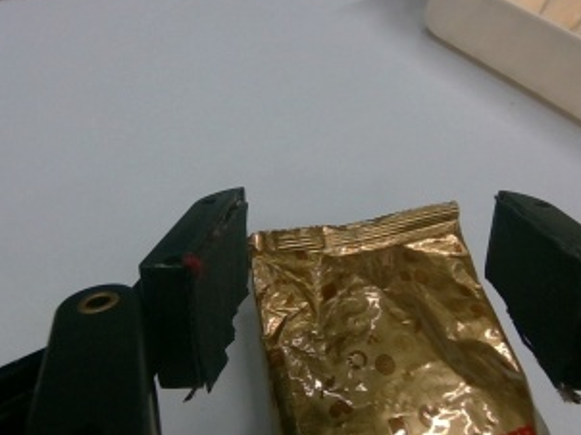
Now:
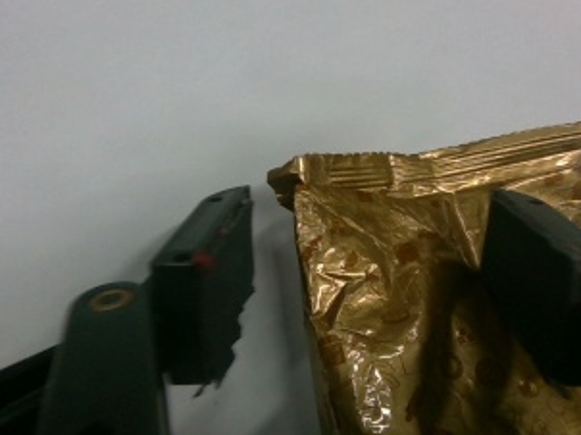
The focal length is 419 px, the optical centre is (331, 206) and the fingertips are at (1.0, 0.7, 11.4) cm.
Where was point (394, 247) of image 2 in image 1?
[321, 289]
